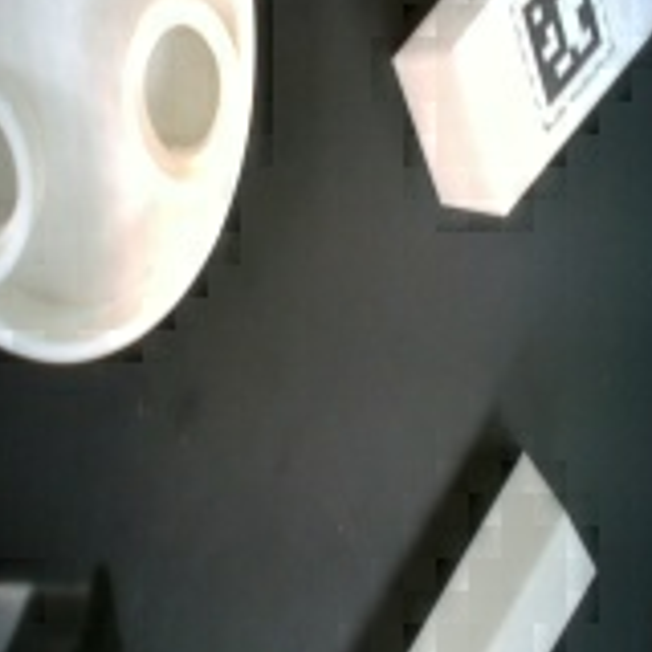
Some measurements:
Query: Is the spot at pixel (625,299) further away from the camera than the seat seen at (46,87)? (Y/N)
Result: Y
Query: From the camera, how far is the spot at pixel (107,230) in centimetres? Digits only.
Result: 19.8
Query: Camera-to-spot at pixel (621,315) range in centimetres? Digits only.
Result: 25.4
Query: How far from the camera would you say the spot at pixel (63,376) is in centimetres? Digits only.
Result: 21.4
Query: camera to the spot at pixel (246,189) distance pls
(in centimetres) Digits only.
Result: 21.5
Query: Is the gap between the camera and the spot at pixel (433,531) smaller than 50 cm? (Y/N)
Result: Y
Query: Where along the depth axis is the spot at pixel (564,193), counting from the camera in centimetres? Digits only.
Result: 24.0
